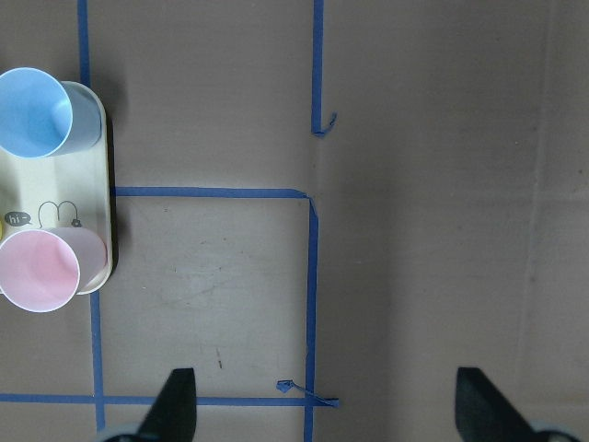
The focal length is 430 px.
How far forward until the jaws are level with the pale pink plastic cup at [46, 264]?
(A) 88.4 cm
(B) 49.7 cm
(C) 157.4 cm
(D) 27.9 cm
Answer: (D) 27.9 cm
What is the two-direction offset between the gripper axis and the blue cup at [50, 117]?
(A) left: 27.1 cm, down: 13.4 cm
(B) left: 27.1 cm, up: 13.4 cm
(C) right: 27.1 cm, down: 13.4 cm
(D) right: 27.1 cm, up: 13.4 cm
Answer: (B) left: 27.1 cm, up: 13.4 cm
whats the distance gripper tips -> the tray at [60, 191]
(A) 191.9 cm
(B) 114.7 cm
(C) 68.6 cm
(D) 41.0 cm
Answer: (D) 41.0 cm
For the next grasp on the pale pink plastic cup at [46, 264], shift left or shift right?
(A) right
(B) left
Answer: (B) left
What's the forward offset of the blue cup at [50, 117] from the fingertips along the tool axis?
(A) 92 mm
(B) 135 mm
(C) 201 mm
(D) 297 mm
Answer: (D) 297 mm
